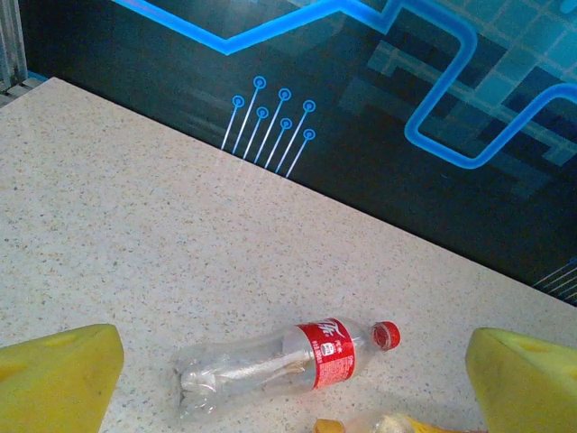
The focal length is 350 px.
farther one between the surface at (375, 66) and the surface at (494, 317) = surface at (494, 317)
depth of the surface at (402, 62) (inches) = 16.7
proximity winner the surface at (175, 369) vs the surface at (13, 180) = surface at (175, 369)
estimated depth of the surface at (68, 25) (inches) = 18.0
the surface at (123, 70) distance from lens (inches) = 19.1
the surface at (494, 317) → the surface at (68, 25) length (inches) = 29.1
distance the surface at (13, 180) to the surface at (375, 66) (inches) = 17.1
